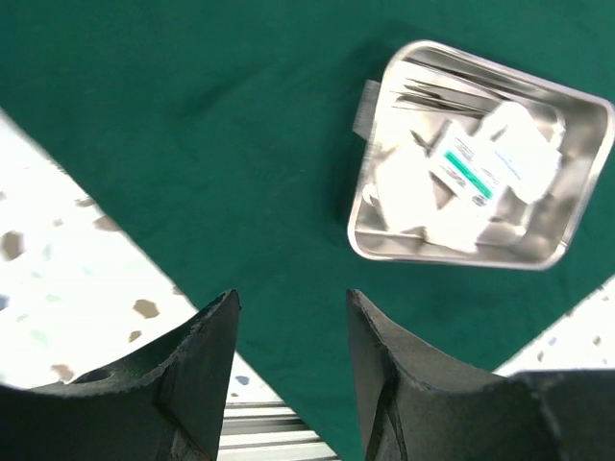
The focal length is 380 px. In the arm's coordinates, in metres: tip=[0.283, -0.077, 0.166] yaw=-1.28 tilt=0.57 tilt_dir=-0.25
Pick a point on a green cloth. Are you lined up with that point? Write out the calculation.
Green cloth: at (199, 115)
Going straight down, the gripper lands at: (237, 198)
Gap right in the picture ≈ -0.022 m
Gap up in the picture ≈ 0.060 m
Picture right, in the arm's axes = (cos(yaw), sin(yaw)) = (cos(-1.28), sin(-1.28)) = (0.287, -0.958)
Picture up, in the arm's axes = (-sin(yaw), cos(yaw)) = (0.958, 0.287)
Move = gap right · picture right + gap up · picture up = -0.022 · (0.287, -0.958) + 0.060 · (0.958, 0.287) = (0.051, 0.038) m
Target = tip + move = (0.283, -0.077) + (0.051, 0.038) = (0.334, -0.039) m
Distance to move = √(0.051² + 0.038²) = 0.064 m
Lined up (within 0.02 m)? 0.064 ≥ 0.02, so no
